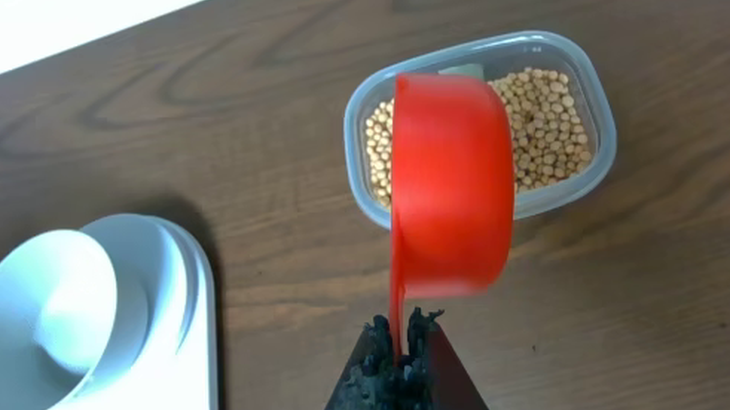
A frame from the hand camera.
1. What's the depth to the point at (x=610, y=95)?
13.7 in
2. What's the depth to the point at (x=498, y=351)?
12.2 in
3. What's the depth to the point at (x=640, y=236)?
12.1 in
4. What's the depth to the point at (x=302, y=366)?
13.5 in
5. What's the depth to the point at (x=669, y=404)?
10.7 in
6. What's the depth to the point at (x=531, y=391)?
11.6 in
